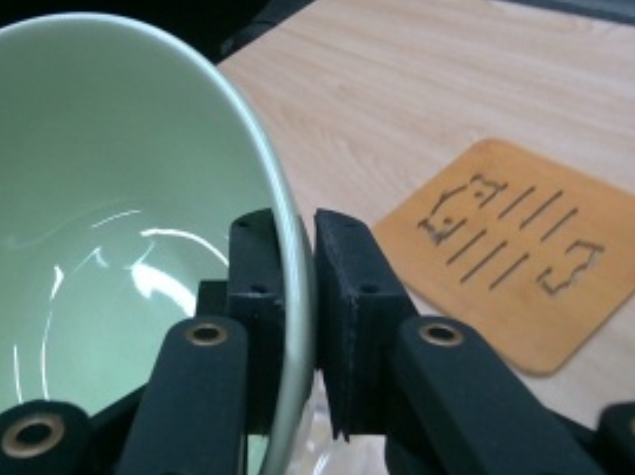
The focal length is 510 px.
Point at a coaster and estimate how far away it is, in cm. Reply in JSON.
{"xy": [525, 244], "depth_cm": 31.5}
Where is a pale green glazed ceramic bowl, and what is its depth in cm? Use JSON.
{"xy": [10, 244], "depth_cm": 18.0}
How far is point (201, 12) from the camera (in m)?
1.541
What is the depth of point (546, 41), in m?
0.443
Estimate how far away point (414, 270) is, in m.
0.327
